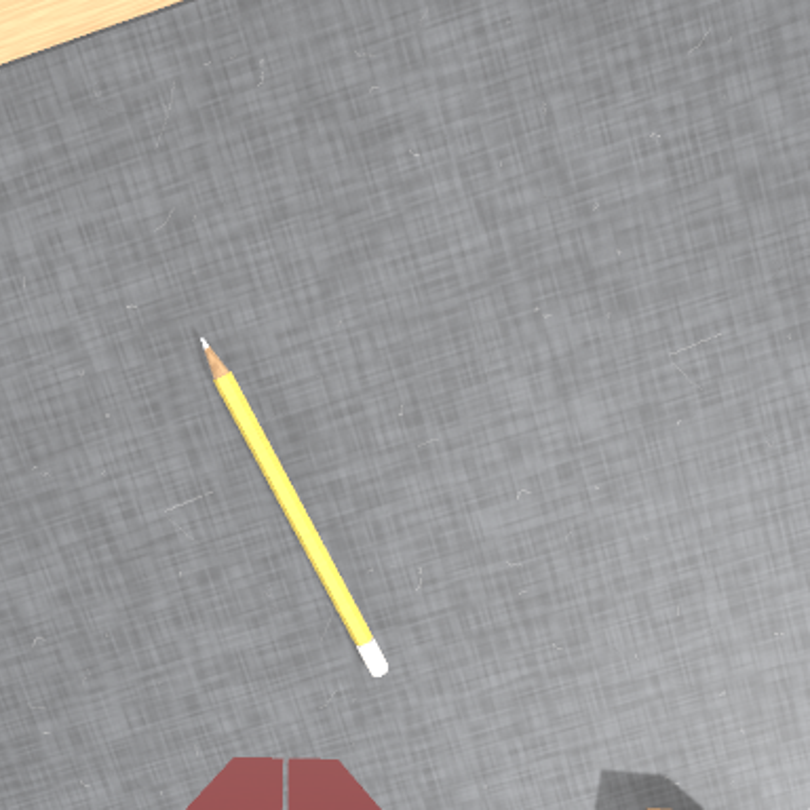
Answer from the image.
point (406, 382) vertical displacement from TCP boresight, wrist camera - 15 millimetres up
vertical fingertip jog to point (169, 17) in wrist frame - 141 millimetres up
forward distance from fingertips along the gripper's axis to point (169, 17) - 245 millimetres
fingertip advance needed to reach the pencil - 243 millimetres
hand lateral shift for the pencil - 2 millimetres to the right
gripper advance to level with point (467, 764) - 253 millimetres
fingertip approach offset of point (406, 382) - 249 millimetres
